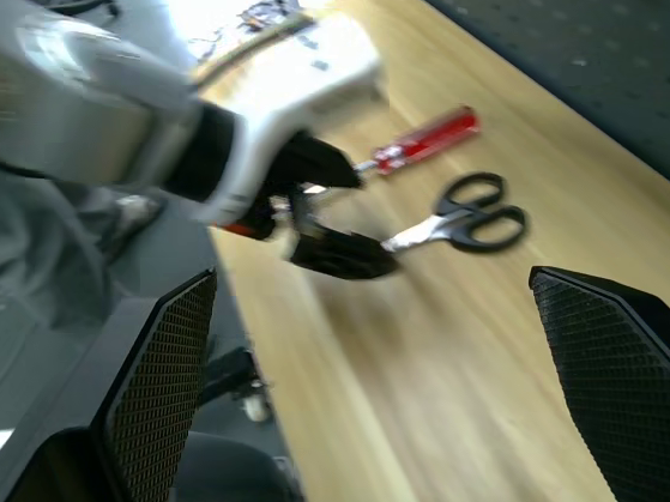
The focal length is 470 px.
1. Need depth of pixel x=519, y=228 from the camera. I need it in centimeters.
I'd say 31.5 centimeters.
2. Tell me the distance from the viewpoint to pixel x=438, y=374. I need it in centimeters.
27.9 centimeters from the camera.
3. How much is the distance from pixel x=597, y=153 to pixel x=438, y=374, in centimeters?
I'd say 19.2 centimeters.
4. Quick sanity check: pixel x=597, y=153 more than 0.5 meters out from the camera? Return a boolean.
False
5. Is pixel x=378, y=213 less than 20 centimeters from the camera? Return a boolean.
False
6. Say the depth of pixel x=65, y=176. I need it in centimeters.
The depth is 19.4 centimeters.
